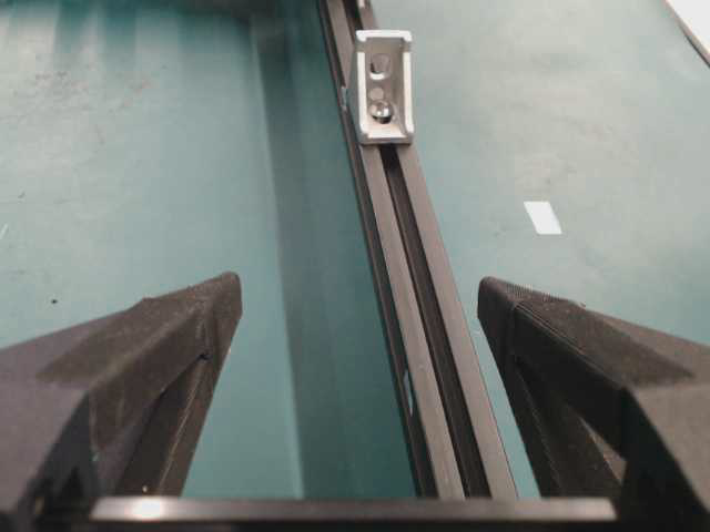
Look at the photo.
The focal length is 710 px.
**Estimate the distance between the camera and the spot at [155, 208]. Roughly is fine.**
254 mm

**Do you think the spot at [528, 206] or the spot at [24, 347] is closer to the camera?**
the spot at [24, 347]

**I'd like the distance from the camera to the spot at [440, 69]. Roughly is fine.**
338 mm

**How far is the spot at [402, 33] from where the picture was taken? Roughly is fine.**
232 mm

**Which one is more distant from the lens: the spot at [283, 98] or the spot at [30, 400]?**
the spot at [283, 98]

